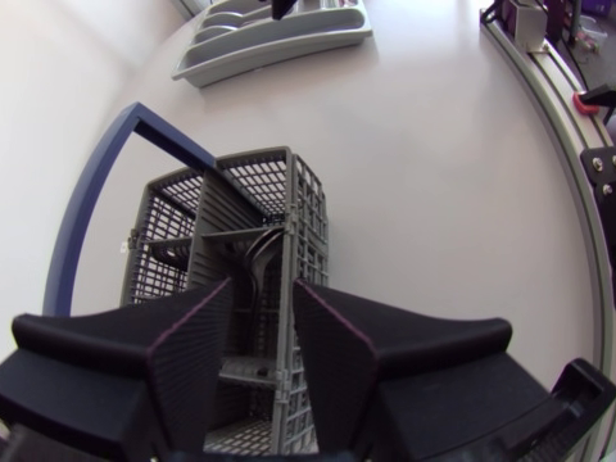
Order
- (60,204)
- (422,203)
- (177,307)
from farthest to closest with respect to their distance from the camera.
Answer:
1. (60,204)
2. (422,203)
3. (177,307)

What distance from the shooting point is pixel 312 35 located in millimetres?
358

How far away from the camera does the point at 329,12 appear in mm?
378

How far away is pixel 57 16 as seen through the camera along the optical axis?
393 millimetres

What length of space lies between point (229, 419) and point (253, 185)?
0.207 m

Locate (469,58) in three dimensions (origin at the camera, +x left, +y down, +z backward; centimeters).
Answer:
(-24.1, -23.2, -31.3)

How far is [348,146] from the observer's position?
0.326m

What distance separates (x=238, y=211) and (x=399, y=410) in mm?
236

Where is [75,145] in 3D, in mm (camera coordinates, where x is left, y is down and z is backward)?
(572, -207, -529)

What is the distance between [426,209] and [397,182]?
0.043 m

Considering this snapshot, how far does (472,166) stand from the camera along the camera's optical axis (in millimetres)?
270

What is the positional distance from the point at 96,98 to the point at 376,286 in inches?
32.54

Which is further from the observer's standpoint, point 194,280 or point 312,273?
point 312,273

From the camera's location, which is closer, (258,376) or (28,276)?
(258,376)

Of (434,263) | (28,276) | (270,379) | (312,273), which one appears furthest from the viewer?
(28,276)

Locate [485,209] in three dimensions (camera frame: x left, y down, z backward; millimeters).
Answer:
(-180, -17, -253)

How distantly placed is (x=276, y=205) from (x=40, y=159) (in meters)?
0.598

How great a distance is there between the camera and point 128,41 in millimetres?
681

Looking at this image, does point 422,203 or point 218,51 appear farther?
point 218,51

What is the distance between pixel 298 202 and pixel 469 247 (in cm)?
17.1

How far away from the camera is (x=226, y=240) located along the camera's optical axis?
214mm

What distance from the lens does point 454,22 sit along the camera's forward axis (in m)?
0.343

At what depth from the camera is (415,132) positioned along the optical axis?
30.5 centimetres
